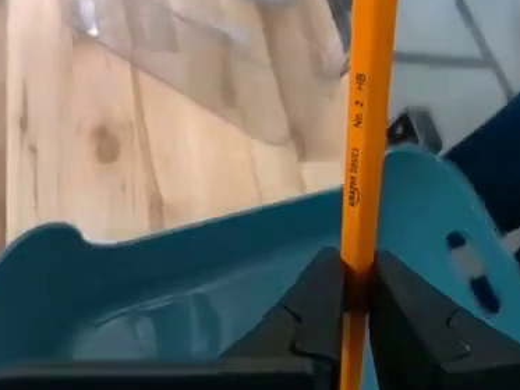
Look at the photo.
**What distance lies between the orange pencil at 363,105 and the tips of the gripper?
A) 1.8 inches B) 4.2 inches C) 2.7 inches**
A) 1.8 inches

